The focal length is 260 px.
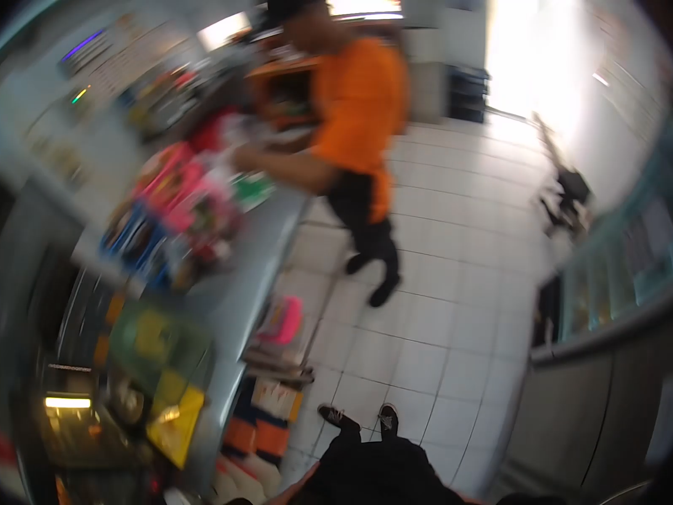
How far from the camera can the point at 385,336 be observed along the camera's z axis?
154.9 cm

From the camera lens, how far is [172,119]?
208.4 cm

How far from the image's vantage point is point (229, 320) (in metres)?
0.89

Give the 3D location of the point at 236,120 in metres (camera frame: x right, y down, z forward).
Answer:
(-0.313, -0.427, 0.705)

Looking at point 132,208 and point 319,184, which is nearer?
point 319,184

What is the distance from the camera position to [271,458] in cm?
105.1

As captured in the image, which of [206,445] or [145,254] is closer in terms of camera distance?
[206,445]

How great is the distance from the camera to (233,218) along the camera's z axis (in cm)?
102.4

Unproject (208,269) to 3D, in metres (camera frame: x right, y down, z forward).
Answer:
(-0.508, 0.067, 0.941)

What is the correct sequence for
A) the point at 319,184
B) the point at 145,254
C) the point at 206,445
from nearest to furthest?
the point at 319,184, the point at 206,445, the point at 145,254

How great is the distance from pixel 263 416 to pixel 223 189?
123.0 cm

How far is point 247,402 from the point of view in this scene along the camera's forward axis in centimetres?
122.6

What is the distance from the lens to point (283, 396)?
1.26 metres

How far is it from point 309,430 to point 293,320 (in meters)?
0.72

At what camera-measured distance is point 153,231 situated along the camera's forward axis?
886mm

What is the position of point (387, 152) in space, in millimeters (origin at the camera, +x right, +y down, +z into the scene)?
(172, -333, 808)

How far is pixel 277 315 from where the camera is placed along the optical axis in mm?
1373

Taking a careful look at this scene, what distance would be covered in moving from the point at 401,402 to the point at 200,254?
4.365 feet

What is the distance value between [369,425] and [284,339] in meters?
0.74

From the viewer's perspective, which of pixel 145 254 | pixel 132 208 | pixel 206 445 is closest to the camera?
pixel 206 445

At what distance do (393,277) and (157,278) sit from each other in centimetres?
128.4

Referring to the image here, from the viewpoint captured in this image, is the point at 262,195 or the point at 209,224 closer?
the point at 209,224

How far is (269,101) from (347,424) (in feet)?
9.80
